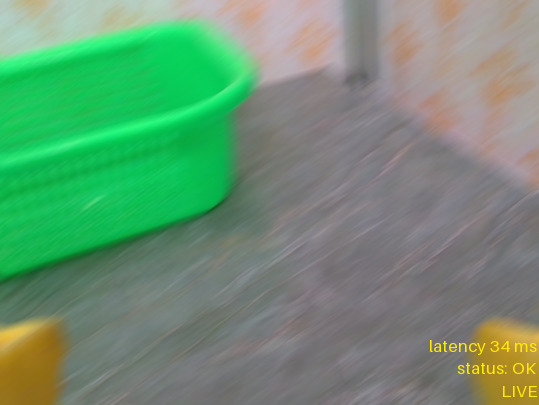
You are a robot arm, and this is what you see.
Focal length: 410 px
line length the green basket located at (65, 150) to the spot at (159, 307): 10.5 cm
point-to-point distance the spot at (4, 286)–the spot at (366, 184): 26.9 cm
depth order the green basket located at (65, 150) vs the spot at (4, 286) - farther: the spot at (4, 286)
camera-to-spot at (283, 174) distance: 33.8 cm
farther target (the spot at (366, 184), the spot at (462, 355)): the spot at (366, 184)
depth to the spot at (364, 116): 39.7 cm
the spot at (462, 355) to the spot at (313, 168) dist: 18.5 cm
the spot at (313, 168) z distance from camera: 33.8 cm
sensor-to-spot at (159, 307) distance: 24.4 cm
